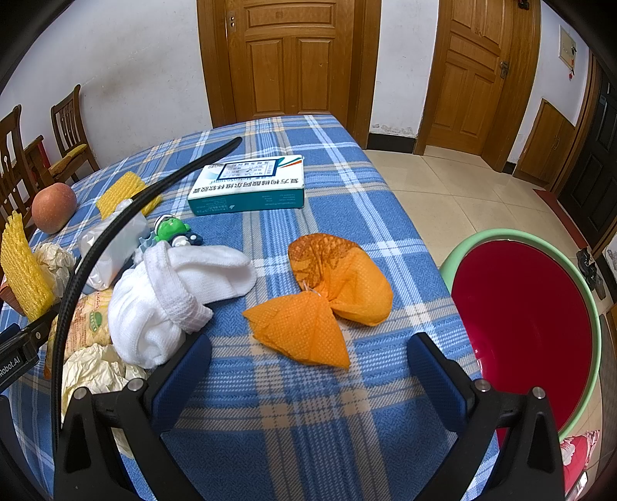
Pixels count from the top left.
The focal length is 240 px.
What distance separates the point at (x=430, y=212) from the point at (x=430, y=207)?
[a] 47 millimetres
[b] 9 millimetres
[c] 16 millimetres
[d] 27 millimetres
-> a
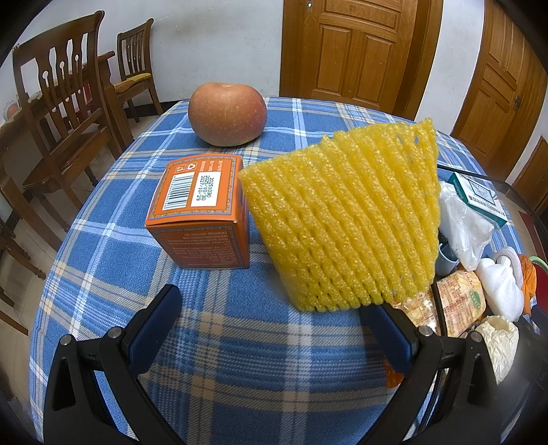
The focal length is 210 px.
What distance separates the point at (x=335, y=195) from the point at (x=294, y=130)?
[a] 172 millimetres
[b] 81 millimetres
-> a
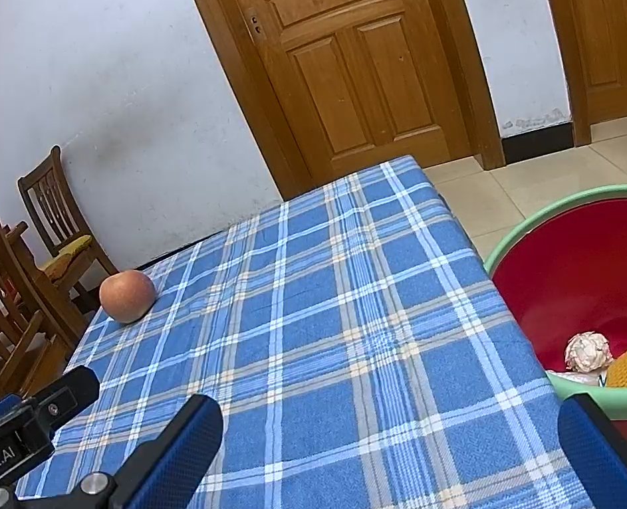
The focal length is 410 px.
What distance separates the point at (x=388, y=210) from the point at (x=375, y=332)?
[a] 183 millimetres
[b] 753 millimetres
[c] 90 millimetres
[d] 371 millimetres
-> a
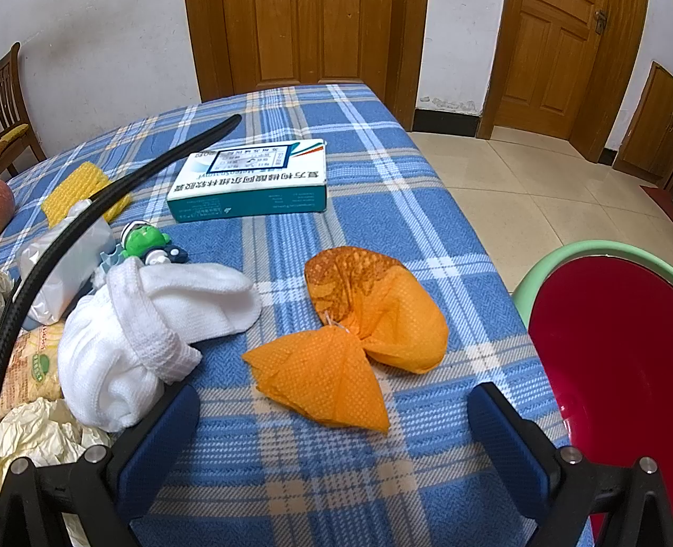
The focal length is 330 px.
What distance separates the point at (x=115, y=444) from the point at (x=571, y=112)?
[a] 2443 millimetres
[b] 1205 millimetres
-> a
